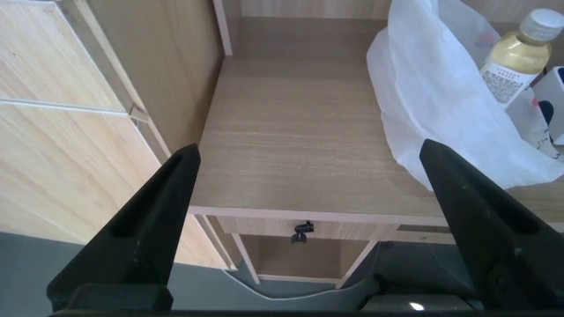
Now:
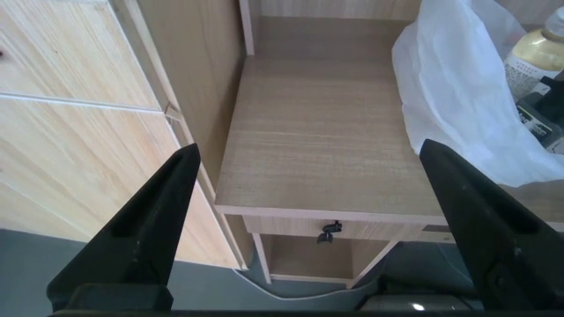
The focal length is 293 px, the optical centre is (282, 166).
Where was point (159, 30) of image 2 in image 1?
[117, 32]
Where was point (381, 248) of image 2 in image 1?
[362, 248]
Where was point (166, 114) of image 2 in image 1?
[132, 116]
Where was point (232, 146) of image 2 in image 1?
[205, 147]
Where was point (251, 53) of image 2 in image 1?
[229, 53]
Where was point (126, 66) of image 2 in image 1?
[84, 68]
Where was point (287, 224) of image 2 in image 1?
[262, 225]
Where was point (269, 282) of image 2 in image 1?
[257, 282]
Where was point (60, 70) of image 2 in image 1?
[20, 72]
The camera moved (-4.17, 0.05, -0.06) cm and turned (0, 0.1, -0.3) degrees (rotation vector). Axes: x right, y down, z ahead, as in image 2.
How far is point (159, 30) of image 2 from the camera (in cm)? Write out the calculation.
In image 1: (117, 32)
Lens distortion: small
With the camera's turn undone = (117, 32) rotated by (0, -0.1, 0.3) degrees = (117, 31)
Shift in x = 117 - 159 = -42 px
Pixels from centre = 117 - 282 = -165 px
Depth = (focal length * move right - pixels from centre * move ahead) / shift = (293 * (-4.17) - (-165) * (-0.06)) / (-42) = (-1221.81 - 9.9) / (-42) = -1231.71 / (-42) = 29.3 cm
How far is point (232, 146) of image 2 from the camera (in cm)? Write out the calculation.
In image 1: (205, 147)
Lens distortion: small
With the camera's turn undone = (205, 147) rotated by (0, -0.1, 0.3) degrees = (205, 147)
Shift in x = 205 - 232 = -27 px
Pixels from centre = 205 - 282 = -77 px
Depth = (focal length * move right - pixels from centre * move ahead) / shift = (293 * (-4.17) - (-77) * (-0.06)) / (-27) = (-1221.81 - 4.62) / (-27) = -1226.43 / (-27) = 45.4 cm
